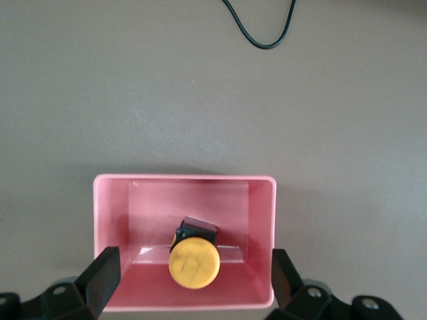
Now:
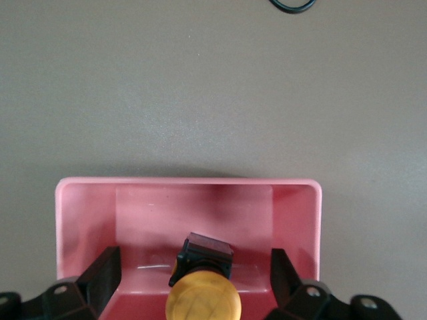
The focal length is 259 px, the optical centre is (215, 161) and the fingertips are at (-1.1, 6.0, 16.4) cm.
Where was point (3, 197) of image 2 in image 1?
[42, 189]
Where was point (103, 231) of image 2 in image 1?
[122, 216]
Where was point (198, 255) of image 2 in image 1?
[191, 231]
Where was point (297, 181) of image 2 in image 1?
[259, 177]
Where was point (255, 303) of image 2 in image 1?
[233, 268]
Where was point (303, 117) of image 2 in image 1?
[272, 129]
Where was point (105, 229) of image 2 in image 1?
[123, 215]
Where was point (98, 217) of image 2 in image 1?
[119, 205]
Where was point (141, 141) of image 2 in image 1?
[148, 146]
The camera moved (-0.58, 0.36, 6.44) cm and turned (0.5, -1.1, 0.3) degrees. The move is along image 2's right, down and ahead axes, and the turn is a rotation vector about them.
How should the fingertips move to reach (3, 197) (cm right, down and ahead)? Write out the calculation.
Same point in image 1: (42, 189)
Lens distortion: small
With the camera's turn undone = (42, 189) rotated by (-0.5, 1.1, -0.3) degrees = (49, 192)
Shift in x = 49 - 3 = 46 px
Pixels from centre = 49 - 215 = -166 px
Depth = (focal length * move right - pixels from centre * move ahead) / shift = (259 * (-0.58) - (-166) * 6.44) / 46 = (-150.22 - (-1069.04)) / 46 = 918.82 / 46 = 20.0 cm
Right of the camera = (x - centre x) * depth / focal length = (3 - 215) * 20.0 / 259 = -16.4 cm
Down from the camera = (y - centre y) * depth / focal length = (197 - 161) * 20.0 / 259 = 2.8 cm
From the fingertips = (right, down, depth) - fingertips = (-16.4, 2.8, 20.0) - (-1.1, 6.0, 16.4) = (-15.3, -3.2, 3.6) cm
Would the fingertips close on that exact spot? no
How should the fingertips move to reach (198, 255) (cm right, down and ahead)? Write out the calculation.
Same point in image 1: (191, 231)
Lens distortion: small
With the camera's turn undone = (191, 231) rotated by (-0.5, 1.1, -0.3) degrees = (196, 233)
Shift in y = 233 - 255 = -22 px
Pixels from centre = 233 - 161 = 72 px
Depth = (focal length * move down - pixels from centre * move ahead) / shift = (259 * 0.36 - 72 * 6.44) / (-22) = (93.24 - 463.68) / (-22) = -370.44 / (-22) = 16.8 cm
Right of the camera = (x - centre x) * depth / focal length = (198 - 215) * 16.8 / 259 = -1.1 cm
Down from the camera = (y - centre y) * depth / focal length = (255 - 161) * 16.8 / 259 = 6.1 cm
From the fingertips = (right, down, depth) - fingertips = (-1.1, 6.1, 16.8) - (-1.1, 6.0, 16.4) = (0.0, 0.1, 0.4) cm
Would the fingertips close on that exact spot? yes
